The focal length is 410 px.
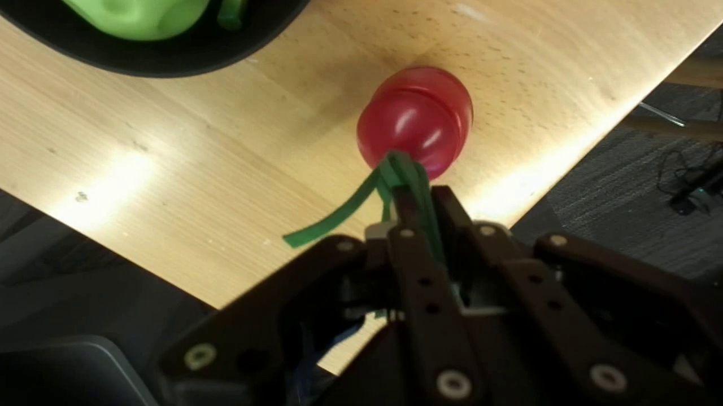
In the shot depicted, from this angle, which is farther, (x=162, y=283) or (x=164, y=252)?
(x=162, y=283)

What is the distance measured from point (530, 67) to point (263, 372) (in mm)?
202

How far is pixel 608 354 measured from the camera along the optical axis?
0.237ft

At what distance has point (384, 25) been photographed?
0.211 m

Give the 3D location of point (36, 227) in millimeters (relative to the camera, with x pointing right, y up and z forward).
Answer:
(-805, -55, 1025)

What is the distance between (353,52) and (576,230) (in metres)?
1.224

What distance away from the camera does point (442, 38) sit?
212 millimetres

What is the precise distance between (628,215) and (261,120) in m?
1.290

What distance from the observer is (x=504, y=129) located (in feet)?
0.755

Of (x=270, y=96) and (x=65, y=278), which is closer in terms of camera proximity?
(x=270, y=96)

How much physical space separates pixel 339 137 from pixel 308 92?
0.099ft

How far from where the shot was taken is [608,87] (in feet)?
0.710

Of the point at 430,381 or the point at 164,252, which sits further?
the point at 164,252

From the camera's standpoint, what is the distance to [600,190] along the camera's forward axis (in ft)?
3.883

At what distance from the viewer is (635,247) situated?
4.139ft

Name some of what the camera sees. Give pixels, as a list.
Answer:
- leaves [334, 223]

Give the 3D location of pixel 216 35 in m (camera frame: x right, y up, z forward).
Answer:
(-0.066, 0.077, 0.186)

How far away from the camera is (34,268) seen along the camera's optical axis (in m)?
1.417
